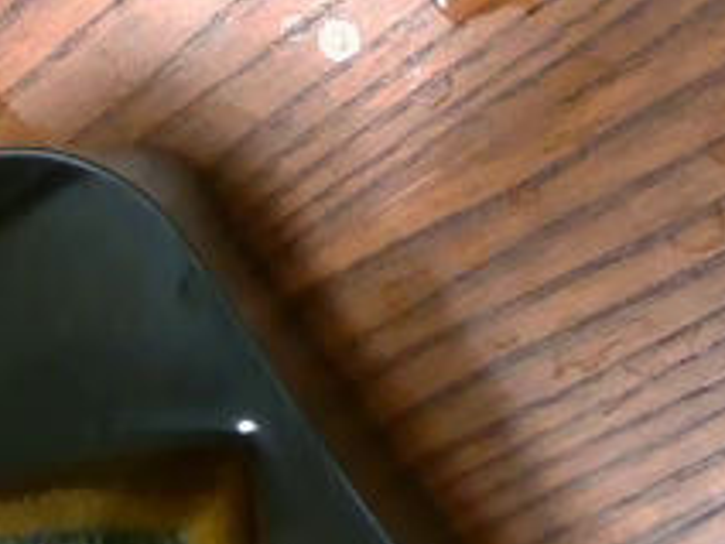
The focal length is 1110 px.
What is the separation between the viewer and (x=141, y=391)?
0.638ft

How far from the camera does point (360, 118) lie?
17.9cm

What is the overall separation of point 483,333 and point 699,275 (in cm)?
3.6

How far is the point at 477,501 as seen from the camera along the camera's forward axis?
0.197 meters

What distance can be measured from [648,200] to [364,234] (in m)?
0.046

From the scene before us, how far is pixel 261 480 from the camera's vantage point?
0.196 m

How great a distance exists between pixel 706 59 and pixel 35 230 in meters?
0.113

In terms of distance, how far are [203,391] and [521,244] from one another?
0.060 metres

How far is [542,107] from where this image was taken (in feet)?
0.573

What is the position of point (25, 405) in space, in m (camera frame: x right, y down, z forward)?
(-0.060, 0.023, 0.198)

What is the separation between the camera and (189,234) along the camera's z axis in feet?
0.535

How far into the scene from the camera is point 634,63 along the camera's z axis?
171mm

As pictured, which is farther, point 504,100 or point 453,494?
point 453,494

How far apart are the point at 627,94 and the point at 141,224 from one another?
82 millimetres

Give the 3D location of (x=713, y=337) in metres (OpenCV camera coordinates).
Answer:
(0.058, 0.011, 0.182)

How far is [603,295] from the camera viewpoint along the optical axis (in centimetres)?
18.3

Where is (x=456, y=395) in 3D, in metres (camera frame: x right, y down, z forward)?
(0.016, 0.021, 0.191)

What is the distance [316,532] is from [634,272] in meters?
0.071

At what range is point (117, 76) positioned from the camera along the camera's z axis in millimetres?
182
